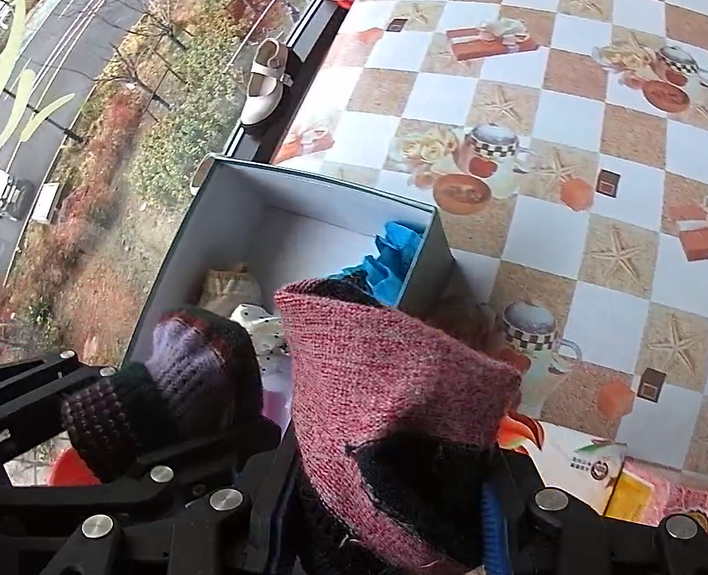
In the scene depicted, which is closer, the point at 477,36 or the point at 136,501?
the point at 136,501

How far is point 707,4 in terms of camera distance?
317mm

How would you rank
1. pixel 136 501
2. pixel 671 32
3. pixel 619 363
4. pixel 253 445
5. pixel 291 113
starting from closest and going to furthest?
pixel 136 501 < pixel 253 445 < pixel 619 363 < pixel 671 32 < pixel 291 113

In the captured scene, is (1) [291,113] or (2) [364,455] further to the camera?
(1) [291,113]

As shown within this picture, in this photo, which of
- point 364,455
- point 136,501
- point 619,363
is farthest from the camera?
point 619,363

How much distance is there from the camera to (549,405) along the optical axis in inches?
12.01

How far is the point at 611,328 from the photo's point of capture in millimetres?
302

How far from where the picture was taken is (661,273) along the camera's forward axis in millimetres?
297

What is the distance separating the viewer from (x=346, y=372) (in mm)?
84

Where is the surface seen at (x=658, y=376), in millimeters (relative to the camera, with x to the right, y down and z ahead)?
(235, 68, 277)

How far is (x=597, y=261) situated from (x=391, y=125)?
0.239m

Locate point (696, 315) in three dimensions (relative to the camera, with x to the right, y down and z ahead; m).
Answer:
(0.275, 0.020, 0.276)

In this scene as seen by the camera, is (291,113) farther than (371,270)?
Yes

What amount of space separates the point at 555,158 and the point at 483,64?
0.137 m

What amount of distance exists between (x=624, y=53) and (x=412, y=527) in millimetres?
491

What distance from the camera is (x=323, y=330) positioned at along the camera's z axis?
90mm

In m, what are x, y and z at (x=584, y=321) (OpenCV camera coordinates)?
(0.180, 0.026, 0.312)

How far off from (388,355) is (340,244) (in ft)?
1.063

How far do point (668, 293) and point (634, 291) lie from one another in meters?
0.031

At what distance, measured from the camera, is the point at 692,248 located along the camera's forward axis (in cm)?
29.0

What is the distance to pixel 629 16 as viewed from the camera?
0.360 m

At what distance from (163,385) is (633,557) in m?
0.135

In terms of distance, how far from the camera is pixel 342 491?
76 mm
